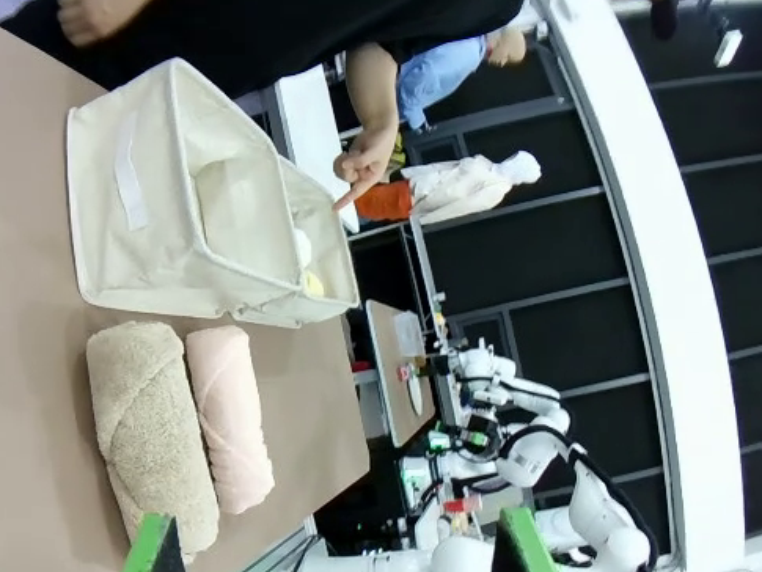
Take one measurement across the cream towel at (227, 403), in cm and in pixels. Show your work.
True size ≈ 20.6 cm
Opposite edges: (214, 329), (246, 507)
Size in the image = √((246 - 214)² + (507 - 329)²) = 181 px
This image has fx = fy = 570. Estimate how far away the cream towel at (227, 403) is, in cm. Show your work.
Distance = focal length × true size / size in the image = 570 × 20.6 / 181 = 64.9 cm
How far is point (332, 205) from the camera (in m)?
1.030
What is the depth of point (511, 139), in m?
4.008
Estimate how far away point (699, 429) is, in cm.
348.1
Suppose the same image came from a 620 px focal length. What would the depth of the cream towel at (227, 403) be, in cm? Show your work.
Distance = focal length × true size / size in the image = 620 × 20.6 / 181 = 70.6 cm
